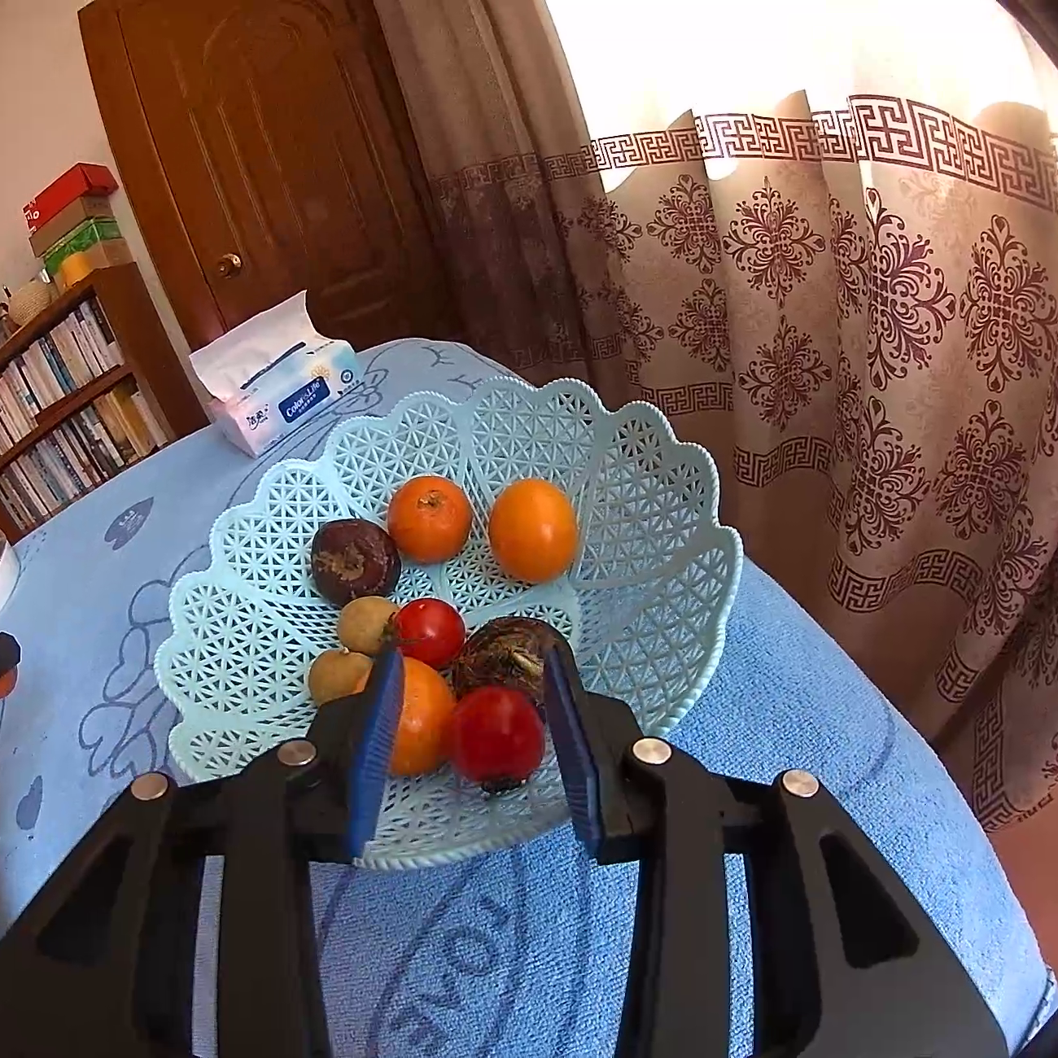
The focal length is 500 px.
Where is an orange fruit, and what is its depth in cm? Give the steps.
Location: (531, 519)
Opposite edges: (533, 478), (533, 583)
Apparent span = 583 − 478 = 105 px
Physical span ≈ 4.2 cm
Distance = focal length × physical span / apparent span = 500 × 4.2 / 105 = 20.0 cm
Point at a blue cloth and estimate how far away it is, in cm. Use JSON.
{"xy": [504, 953], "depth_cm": 10.4}
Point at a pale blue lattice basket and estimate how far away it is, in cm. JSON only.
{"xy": [644, 601], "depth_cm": 16.8}
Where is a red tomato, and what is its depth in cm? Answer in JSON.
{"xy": [426, 630], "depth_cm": 17.7}
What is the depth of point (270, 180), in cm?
100.1
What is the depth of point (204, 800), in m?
0.066
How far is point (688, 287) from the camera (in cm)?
61.3
